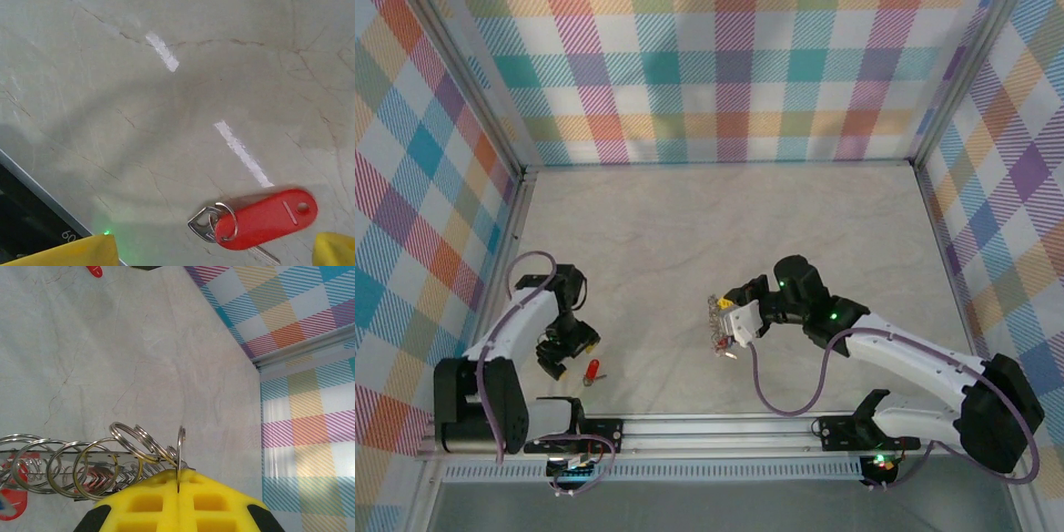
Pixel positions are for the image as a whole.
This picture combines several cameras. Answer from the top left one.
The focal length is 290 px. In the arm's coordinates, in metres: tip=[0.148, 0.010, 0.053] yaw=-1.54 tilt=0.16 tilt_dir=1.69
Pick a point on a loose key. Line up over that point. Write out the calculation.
Loose key: at (267, 219)
Going straight down, the gripper lands at: (228, 176)
Offset right in the image ≈ 0.018 m
Offset up in the image ≈ -0.017 m
Image right, in the arm's axes = (cos(yaw), sin(yaw)) = (cos(-1.54), sin(-1.54)) = (0.031, -1.000)
Image up, in the arm's axes = (-sin(yaw), cos(yaw)) = (1.000, 0.031)
Move = offset right · image right + offset up · image up = 0.018 · (0.031, -1.000) + (-0.017) · (1.000, 0.031) = (-0.016, -0.019) m
Goal = tip + move = (0.148, 0.010) + (-0.016, -0.019) = (0.132, -0.009) m
Distance to move = √((-0.016)² + (-0.019)²) = 0.025 m
Lined up already (within 0.02 m)? 0.025 ≥ 0.02, so no
